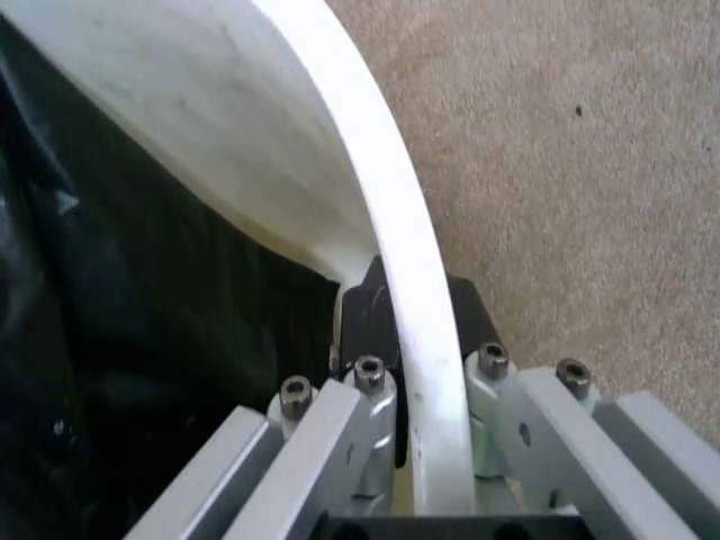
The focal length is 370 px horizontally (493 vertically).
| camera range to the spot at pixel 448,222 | 36.7 cm |
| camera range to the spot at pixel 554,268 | 33.6 cm |
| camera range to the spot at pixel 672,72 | 33.7 cm |
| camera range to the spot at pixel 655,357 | 30.3 cm |
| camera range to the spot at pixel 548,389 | 7.7 cm |
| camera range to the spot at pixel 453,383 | 9.2 cm |
